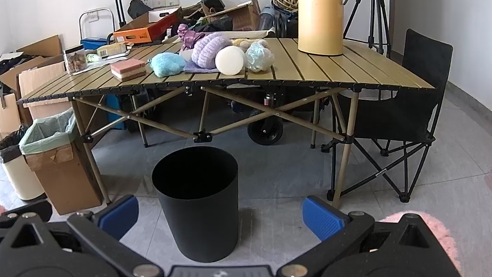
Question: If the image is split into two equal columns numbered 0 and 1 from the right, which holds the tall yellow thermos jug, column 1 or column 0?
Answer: column 0

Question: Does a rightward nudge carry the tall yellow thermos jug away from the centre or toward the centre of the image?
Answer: away from the centre

